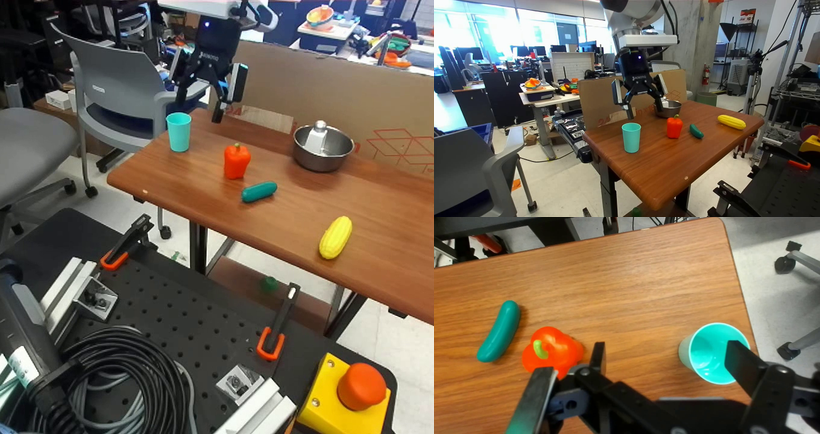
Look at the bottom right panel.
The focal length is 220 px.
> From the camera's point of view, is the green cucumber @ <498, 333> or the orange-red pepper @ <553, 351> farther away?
Farther: the green cucumber
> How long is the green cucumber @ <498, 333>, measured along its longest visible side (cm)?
Approximately 6.9 centimeters.
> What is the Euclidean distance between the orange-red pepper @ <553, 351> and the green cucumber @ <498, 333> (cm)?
Estimated: 8.2 centimeters.
